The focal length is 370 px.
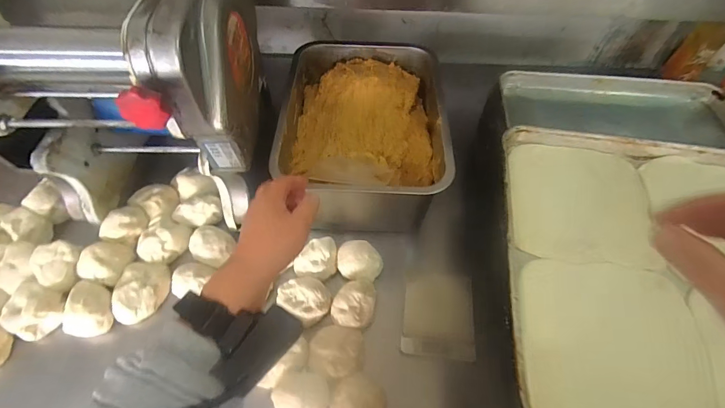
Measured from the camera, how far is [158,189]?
0.635m

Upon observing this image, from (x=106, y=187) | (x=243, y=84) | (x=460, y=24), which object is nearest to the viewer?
(x=243, y=84)

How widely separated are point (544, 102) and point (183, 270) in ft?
2.165

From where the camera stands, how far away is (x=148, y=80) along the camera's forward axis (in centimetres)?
35.7

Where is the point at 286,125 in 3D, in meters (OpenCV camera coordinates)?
(-0.118, -0.123, 0.579)

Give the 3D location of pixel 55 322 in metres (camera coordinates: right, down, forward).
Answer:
(-0.437, 0.168, 0.527)

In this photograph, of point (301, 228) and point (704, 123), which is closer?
point (301, 228)

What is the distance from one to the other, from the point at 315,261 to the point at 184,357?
29.2 centimetres

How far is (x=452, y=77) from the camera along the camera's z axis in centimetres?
83.5

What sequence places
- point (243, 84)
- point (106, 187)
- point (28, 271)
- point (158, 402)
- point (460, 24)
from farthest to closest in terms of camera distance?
point (460, 24)
point (106, 187)
point (28, 271)
point (243, 84)
point (158, 402)

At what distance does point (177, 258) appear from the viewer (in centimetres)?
59.4

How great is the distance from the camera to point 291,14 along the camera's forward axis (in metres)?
0.859

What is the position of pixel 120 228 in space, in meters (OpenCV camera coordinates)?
(-0.378, 0.039, 0.577)

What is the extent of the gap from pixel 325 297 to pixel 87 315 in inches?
12.75

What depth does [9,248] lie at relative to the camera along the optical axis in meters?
0.560

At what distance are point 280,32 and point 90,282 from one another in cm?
67.8

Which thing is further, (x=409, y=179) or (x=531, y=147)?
(x=409, y=179)

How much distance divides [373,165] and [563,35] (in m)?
0.671

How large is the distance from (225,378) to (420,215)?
0.409 metres

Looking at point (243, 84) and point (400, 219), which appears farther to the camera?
point (400, 219)

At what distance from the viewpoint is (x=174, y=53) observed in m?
0.347

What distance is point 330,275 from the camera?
57.8 cm

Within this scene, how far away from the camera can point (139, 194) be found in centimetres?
62.7
